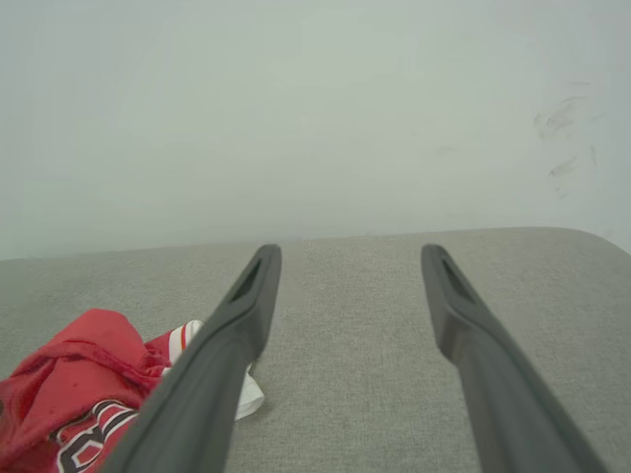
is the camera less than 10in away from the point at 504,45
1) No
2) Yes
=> 1
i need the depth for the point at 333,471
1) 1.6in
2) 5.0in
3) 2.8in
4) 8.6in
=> 4
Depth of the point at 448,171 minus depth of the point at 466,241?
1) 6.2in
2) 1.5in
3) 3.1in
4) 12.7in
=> 1
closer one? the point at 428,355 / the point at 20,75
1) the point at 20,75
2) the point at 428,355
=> 2
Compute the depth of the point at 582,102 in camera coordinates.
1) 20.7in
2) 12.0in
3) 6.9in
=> 1
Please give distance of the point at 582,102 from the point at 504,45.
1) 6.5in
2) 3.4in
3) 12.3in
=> 1
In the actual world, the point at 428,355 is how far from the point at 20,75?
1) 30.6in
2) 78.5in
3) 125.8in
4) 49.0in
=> 1
